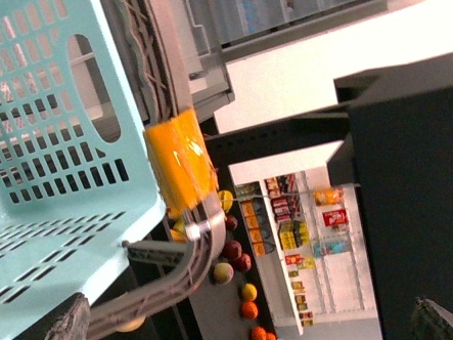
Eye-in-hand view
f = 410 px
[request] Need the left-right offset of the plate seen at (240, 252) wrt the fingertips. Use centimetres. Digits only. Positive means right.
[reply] Not in this picture
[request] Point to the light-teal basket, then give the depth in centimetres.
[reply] (11, 179), 44.5 centimetres
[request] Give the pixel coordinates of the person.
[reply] Person not visible
